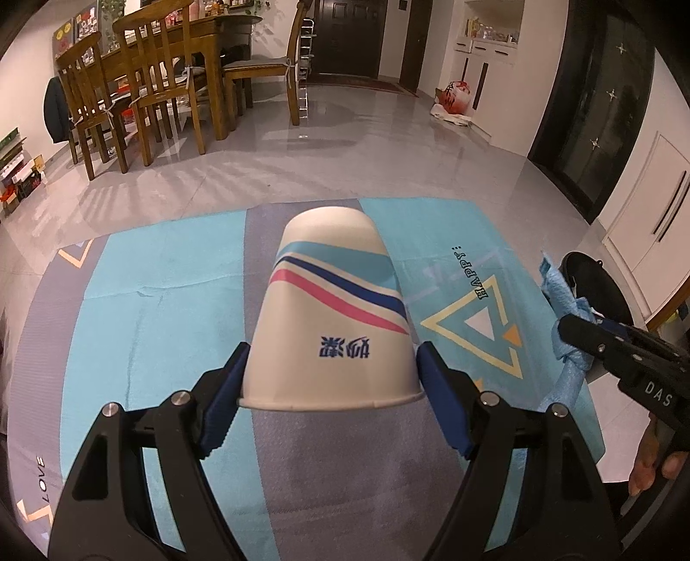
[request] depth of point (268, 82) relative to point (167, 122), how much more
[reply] about 98.8 centimetres
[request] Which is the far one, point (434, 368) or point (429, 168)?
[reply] point (429, 168)
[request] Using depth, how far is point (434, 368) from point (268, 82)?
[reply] about 323.6 centimetres
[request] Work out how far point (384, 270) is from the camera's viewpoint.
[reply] about 11.6 centimetres
